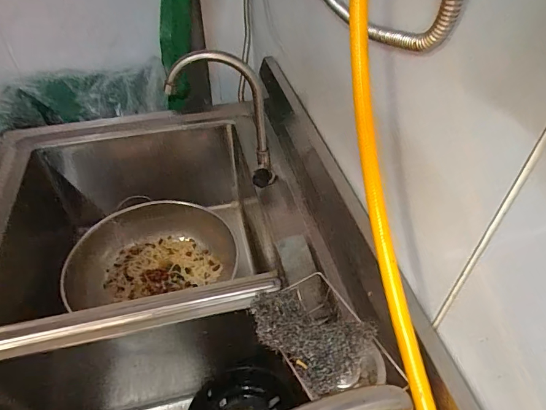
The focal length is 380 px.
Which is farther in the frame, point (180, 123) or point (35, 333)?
point (180, 123)

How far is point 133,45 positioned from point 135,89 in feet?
0.386

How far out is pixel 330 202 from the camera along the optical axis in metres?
0.771

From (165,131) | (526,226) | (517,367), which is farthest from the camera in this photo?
(165,131)

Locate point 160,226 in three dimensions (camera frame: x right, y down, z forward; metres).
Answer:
(-0.283, 0.055, 0.965)

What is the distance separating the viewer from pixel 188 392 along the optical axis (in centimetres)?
72.3

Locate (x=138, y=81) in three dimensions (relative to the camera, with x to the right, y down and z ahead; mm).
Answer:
(-379, -348, 1086)

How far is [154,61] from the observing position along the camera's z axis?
3.542 ft

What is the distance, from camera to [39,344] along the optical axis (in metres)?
0.524

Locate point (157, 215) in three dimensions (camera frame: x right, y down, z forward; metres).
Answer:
(-0.288, 0.025, 0.957)

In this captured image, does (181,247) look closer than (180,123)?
No

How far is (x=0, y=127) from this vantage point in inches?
37.01

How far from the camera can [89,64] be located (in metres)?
1.143

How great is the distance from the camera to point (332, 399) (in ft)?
0.758

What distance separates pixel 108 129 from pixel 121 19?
34.5 centimetres

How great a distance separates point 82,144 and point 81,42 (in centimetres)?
43.7

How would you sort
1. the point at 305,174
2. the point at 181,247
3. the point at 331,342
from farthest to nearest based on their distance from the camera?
the point at 181,247
the point at 305,174
the point at 331,342

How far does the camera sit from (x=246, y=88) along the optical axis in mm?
904

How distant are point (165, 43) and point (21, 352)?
798 mm

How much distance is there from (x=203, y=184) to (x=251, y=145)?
167mm

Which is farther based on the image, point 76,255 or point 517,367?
point 76,255

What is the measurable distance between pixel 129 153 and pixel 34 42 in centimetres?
52.8

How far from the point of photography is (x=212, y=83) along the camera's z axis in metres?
1.081
